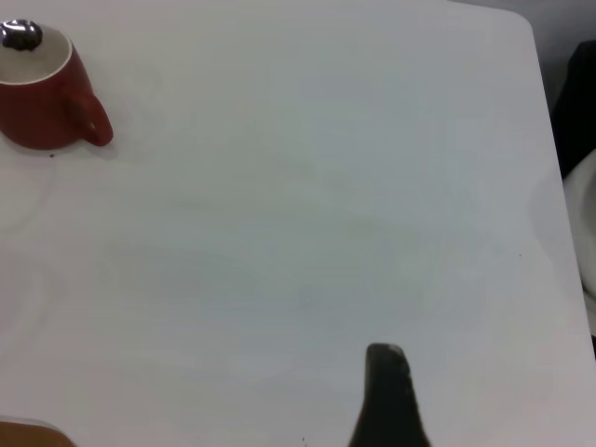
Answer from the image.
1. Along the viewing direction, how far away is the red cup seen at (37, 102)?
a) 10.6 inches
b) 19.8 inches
b
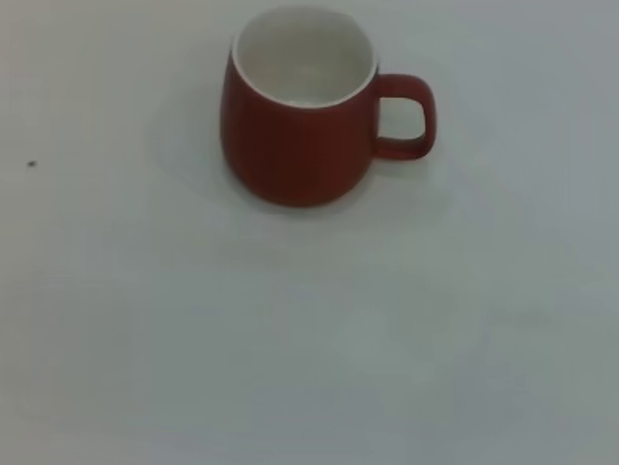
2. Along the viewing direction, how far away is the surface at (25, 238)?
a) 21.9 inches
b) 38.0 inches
a
